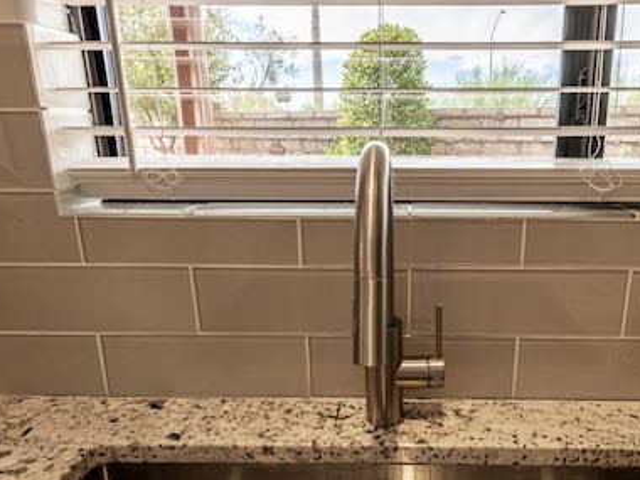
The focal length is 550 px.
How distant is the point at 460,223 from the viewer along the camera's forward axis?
0.73 m

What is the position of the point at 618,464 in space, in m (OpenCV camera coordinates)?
(0.39, 0.29, 0.66)

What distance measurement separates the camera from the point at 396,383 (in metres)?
0.69

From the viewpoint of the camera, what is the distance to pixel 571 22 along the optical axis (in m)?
0.75

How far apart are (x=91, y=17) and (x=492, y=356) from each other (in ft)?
2.51

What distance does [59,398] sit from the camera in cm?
88

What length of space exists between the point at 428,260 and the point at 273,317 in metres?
0.24

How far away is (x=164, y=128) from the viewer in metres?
0.80

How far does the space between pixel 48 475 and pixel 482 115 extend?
0.72 m

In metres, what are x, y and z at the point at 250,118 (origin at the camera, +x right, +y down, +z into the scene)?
(-0.10, -0.17, 0.82)

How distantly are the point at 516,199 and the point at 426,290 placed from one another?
0.18 m

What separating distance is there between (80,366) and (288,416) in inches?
12.8

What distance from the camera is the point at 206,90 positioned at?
0.78 m

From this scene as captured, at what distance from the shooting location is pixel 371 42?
73 cm

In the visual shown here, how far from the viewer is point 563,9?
74 cm

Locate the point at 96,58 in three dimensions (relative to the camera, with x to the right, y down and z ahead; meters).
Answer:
(-0.32, -0.27, 0.89)

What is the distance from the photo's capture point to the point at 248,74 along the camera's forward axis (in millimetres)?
804

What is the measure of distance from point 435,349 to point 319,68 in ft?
1.37
